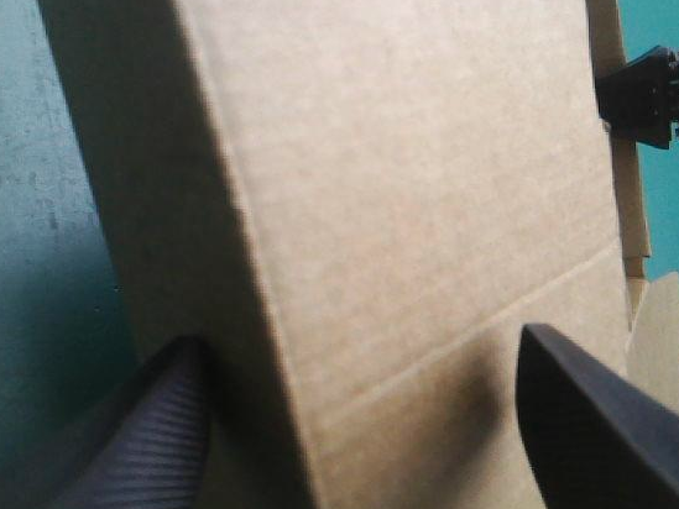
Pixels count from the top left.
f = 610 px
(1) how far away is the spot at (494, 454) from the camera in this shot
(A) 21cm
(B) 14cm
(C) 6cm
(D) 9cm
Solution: (B) 14cm
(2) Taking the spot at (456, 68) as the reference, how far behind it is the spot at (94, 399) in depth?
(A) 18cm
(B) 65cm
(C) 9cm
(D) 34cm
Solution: (A) 18cm
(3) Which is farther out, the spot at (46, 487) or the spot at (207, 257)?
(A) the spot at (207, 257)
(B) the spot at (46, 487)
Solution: (A) the spot at (207, 257)
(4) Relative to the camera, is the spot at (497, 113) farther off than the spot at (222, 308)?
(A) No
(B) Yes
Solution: (B) Yes
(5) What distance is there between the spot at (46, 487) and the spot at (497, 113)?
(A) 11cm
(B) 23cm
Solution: (A) 11cm
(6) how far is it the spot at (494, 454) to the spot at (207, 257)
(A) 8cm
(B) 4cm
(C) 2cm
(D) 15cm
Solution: (A) 8cm
